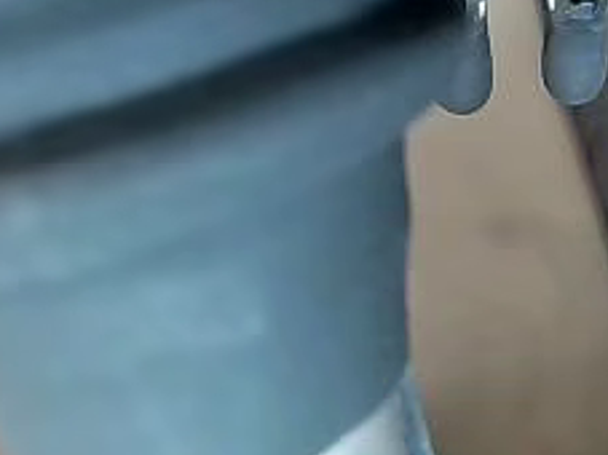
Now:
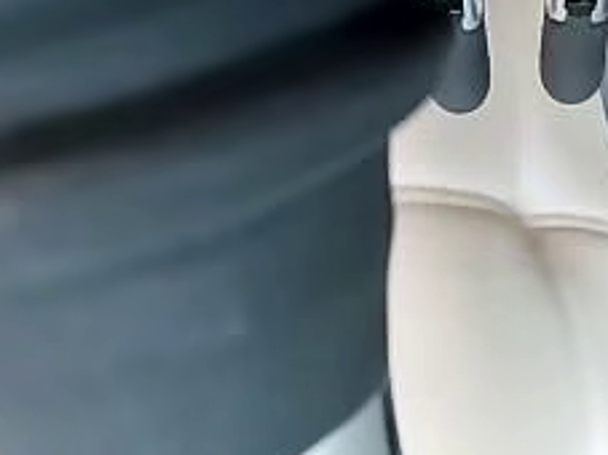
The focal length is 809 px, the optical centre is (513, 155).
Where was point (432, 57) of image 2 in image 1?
on the gripper
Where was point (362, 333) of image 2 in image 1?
on the gripper
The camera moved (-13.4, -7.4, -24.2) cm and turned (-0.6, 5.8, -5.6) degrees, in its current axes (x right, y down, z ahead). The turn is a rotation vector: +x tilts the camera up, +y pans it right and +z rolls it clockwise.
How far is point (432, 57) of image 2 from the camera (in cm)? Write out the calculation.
In image 1: it moves with the camera, so can't triangulate
Depth ≈ 6.4 cm
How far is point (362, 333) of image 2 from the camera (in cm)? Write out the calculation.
In image 1: it moves with the camera, so can't triangulate
Depth ≈ 6.7 cm
